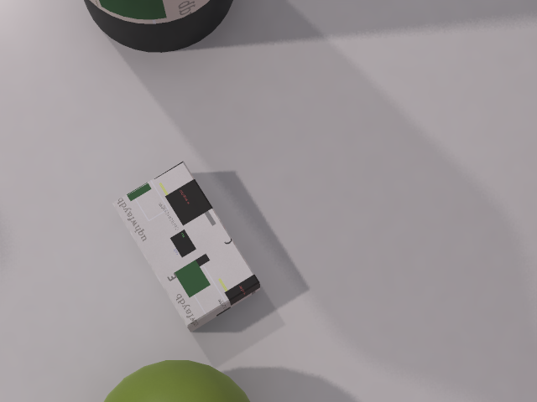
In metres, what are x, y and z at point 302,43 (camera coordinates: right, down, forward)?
(0.019, -0.089, 0.569)

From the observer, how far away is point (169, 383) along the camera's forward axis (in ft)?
1.507

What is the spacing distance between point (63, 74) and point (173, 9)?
8.6 centimetres

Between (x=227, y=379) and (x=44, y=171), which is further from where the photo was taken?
(x=44, y=171)

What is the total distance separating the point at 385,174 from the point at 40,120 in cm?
19.2

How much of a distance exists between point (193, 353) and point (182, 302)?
0.114 ft

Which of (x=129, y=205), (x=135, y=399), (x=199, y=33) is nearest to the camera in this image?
(x=135, y=399)

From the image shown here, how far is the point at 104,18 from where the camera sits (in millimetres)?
543

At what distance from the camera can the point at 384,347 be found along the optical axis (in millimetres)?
529

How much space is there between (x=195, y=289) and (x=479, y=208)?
0.526ft

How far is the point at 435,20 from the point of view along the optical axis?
1.878 feet

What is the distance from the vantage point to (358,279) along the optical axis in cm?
53.8

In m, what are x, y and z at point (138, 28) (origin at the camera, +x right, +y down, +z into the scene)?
(-0.069, -0.091, 0.537)

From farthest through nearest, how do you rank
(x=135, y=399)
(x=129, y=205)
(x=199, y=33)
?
1. (x=199, y=33)
2. (x=129, y=205)
3. (x=135, y=399)

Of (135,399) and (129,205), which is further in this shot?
(129,205)

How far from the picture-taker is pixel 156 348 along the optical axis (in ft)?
1.737

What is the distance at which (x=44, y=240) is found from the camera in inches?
21.37

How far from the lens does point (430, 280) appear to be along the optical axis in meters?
0.538

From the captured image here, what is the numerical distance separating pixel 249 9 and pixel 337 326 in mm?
186

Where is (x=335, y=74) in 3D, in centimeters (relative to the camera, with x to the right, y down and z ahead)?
(3.7, -7.1, 56.5)

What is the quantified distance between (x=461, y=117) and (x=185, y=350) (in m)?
0.197

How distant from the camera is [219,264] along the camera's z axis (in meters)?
0.514
